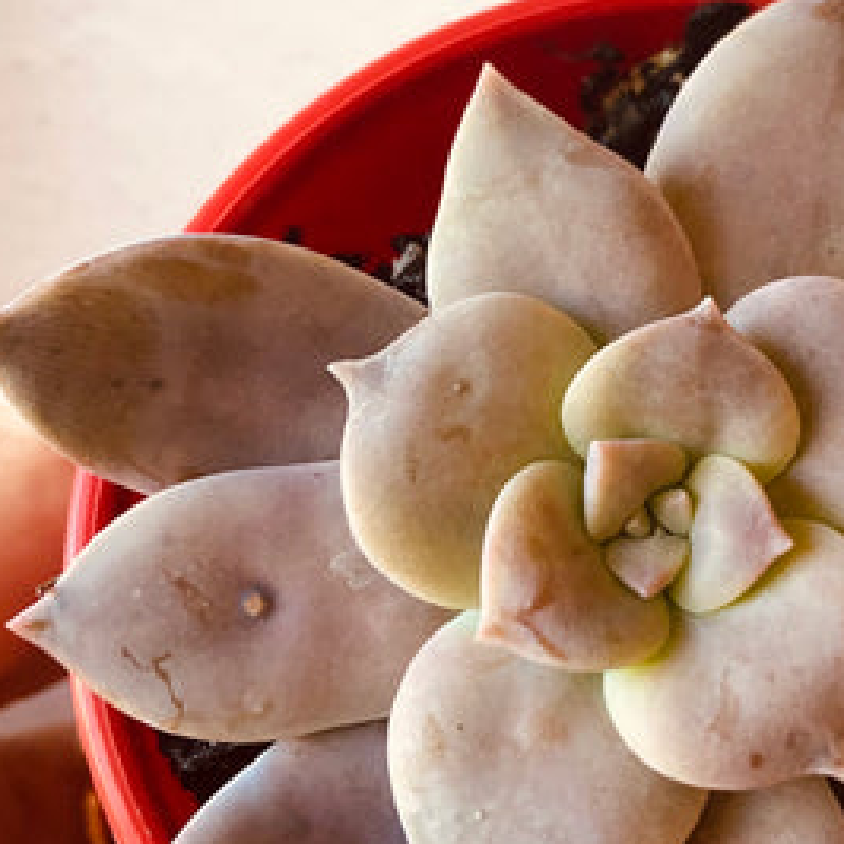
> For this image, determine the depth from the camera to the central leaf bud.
It's roughly 7.1 in from the lens.
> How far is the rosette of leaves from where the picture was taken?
I'd estimate 7.0 in.
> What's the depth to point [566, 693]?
Depth: 7.1 in.
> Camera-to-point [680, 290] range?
Estimated at 7.5 in.
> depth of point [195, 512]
Maybe 7.4 in.
